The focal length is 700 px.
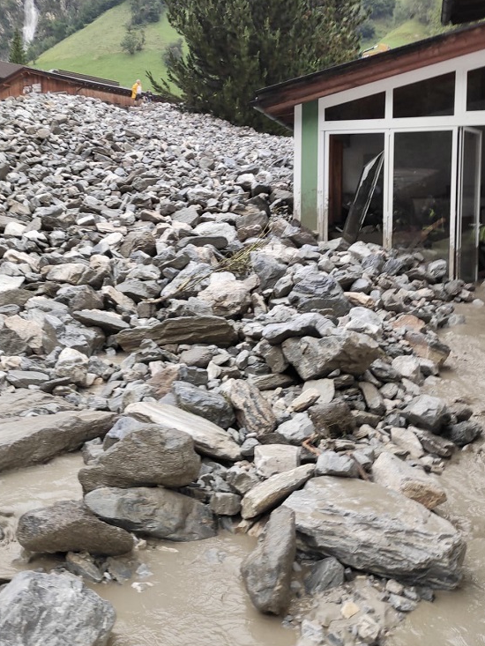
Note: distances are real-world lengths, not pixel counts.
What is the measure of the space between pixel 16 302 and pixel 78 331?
139 cm

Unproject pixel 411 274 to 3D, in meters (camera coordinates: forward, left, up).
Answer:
(9.93, -2.38, 0.70)

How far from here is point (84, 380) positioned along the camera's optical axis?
631 centimetres

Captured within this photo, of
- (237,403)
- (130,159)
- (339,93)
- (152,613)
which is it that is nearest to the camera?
(152,613)

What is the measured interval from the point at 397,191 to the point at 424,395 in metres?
5.43

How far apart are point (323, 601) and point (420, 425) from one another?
2.18 metres

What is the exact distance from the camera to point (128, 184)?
43.1 ft

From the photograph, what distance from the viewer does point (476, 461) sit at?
5.24 meters

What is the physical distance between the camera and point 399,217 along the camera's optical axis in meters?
10.7

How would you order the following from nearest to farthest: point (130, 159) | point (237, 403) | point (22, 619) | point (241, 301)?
point (22, 619) → point (237, 403) → point (241, 301) → point (130, 159)

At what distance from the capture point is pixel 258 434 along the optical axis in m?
5.20

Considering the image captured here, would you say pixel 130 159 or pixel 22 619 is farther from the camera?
pixel 130 159

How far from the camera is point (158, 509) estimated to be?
13.8 feet

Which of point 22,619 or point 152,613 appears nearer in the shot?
point 22,619

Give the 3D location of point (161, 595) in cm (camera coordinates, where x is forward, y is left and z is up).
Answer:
(374, 43, -142)

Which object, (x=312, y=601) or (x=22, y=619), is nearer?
(x=22, y=619)

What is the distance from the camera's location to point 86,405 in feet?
18.8

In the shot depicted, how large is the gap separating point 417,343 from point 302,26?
18.9 metres

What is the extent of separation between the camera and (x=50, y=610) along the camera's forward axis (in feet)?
10.2

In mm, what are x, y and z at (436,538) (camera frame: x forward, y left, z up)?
(3855, -1028, -1145)

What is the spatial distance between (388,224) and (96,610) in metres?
8.64

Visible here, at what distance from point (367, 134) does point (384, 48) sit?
447 cm

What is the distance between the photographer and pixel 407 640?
3.46 meters
